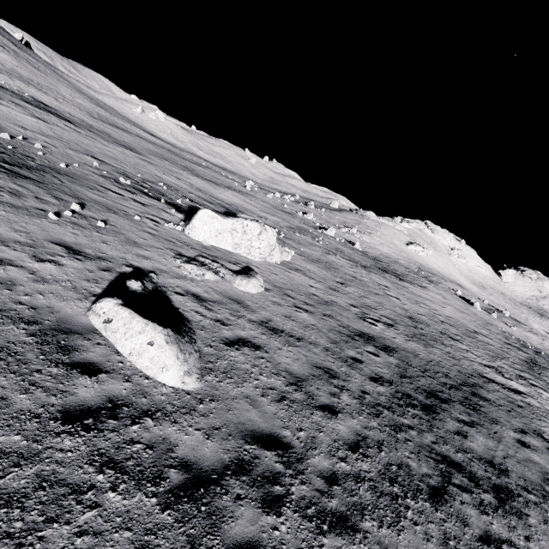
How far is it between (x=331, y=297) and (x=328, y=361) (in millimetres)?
8335

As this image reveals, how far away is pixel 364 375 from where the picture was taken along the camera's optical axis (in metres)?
10.2

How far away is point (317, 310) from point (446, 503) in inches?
347

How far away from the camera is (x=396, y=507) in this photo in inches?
220

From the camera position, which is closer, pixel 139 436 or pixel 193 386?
pixel 139 436

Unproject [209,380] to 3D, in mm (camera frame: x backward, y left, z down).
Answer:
(-6414, 1513, 2475)

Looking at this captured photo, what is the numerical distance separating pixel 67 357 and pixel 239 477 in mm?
3928

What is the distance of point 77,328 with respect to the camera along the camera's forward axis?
19.8 feet

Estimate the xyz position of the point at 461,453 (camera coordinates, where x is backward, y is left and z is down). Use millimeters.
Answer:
(-8531, -5799, 5559)

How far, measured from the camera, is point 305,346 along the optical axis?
33.3ft

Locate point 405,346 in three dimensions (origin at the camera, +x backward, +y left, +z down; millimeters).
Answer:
(-15695, -7480, 4145)

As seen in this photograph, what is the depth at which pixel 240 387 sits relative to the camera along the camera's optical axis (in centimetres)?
667

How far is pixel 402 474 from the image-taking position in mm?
6504

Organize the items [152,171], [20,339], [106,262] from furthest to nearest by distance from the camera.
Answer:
[152,171] > [106,262] > [20,339]

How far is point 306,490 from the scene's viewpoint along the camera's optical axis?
505 cm

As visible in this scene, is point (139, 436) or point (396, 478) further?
point (396, 478)

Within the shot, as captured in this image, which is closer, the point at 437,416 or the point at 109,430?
the point at 109,430

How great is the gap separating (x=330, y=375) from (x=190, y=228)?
10393 millimetres

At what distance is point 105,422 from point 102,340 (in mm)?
2085

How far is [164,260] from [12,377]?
6812mm

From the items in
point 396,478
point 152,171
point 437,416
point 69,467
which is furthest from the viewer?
point 152,171

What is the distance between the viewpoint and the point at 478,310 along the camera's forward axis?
48.8m

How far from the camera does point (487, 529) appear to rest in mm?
6184
